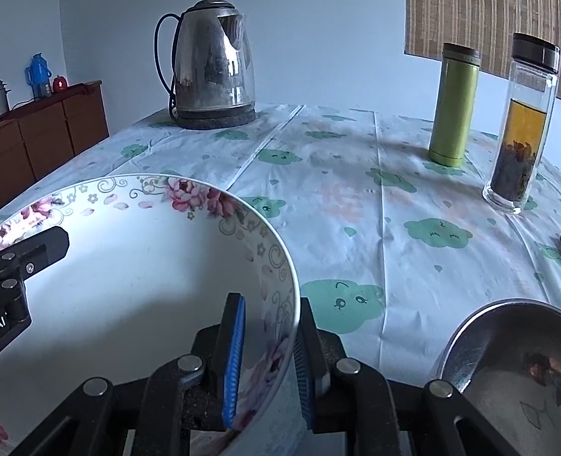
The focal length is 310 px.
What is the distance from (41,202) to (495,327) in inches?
10.28

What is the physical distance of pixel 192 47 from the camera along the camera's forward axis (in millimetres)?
480

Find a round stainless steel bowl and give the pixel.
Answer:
(533, 391)

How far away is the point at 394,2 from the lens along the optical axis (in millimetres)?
1251

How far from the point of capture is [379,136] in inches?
19.95

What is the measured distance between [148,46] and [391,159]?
1.988 m

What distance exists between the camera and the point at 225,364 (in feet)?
0.246

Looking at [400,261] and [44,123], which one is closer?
[400,261]

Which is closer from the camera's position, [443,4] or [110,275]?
[110,275]

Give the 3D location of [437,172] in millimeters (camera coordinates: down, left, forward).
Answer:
(-78, -225, 395)

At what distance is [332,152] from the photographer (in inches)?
16.90

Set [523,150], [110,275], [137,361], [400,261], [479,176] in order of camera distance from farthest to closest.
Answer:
[479,176], [523,150], [400,261], [110,275], [137,361]

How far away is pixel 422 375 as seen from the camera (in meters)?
0.156

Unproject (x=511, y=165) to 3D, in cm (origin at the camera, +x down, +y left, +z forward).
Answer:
(-7.4, -28.5, 29.5)

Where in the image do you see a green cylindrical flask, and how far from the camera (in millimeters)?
[454, 104], 374 millimeters

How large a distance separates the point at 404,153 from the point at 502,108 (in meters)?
1.578

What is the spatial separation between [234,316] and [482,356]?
124 millimetres

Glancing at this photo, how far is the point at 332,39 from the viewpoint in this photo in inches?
57.38

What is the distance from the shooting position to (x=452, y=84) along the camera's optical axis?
36.1 centimetres
